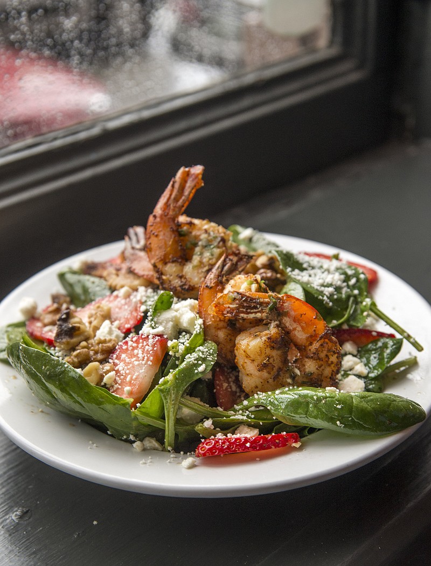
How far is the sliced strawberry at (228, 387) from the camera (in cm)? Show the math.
Edge pixels: (218, 364), (231, 408)
True span: about 2.3 cm
Apparent span = sqrt((231 - 218)^2 + (408 - 364)^2) = 46 px
Focal length: about 960 px
Depth = focal length * true span / apparent span = 960 * 2.3 / 46 = 48.0 cm
